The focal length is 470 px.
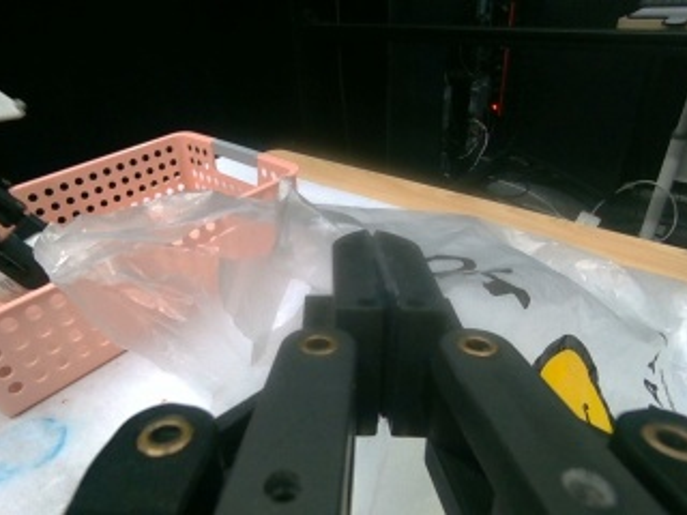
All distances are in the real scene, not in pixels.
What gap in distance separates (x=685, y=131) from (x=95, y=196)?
5.161 feet

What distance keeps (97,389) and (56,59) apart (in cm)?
93.6

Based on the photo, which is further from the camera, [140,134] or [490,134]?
[490,134]

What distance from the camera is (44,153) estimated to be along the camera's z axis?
1.005m

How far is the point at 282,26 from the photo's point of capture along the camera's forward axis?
4.841 ft

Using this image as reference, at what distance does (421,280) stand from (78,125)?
1185 millimetres

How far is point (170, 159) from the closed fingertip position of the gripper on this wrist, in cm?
48.7

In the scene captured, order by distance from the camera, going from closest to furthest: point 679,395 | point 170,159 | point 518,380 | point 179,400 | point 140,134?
point 518,380 < point 679,395 < point 179,400 < point 170,159 < point 140,134

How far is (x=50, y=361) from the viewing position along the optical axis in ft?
1.016

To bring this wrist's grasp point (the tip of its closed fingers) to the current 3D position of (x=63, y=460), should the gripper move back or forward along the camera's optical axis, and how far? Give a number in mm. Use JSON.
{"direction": "forward", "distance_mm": 165}

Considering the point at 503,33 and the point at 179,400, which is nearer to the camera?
the point at 179,400

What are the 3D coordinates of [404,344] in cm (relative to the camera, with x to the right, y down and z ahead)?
(1.0, 1.5, 8.0)

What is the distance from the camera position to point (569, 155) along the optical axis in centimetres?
181.0

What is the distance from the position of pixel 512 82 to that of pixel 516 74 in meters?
0.042

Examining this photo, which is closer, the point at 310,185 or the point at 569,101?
the point at 310,185

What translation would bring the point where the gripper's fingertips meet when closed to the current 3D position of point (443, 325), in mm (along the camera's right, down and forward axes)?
(10, 5, -33)

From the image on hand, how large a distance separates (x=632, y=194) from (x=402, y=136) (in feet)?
2.709

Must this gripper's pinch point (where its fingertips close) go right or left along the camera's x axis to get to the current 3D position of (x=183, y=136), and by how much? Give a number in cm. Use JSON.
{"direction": "left", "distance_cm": 19.1}

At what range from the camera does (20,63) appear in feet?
3.014

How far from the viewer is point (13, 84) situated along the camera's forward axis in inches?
36.18

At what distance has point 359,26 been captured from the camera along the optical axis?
4.253ft

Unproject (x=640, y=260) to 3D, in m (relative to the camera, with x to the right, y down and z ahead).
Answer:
(0.273, 0.003, 0.431)

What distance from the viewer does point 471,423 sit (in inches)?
2.43

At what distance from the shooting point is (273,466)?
0.050 m

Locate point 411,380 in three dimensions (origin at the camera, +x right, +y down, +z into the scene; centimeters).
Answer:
(1.2, 2.1, 8.1)

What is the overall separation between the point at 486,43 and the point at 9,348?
1.089 meters

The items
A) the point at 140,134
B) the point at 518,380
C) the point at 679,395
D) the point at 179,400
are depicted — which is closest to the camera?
the point at 518,380
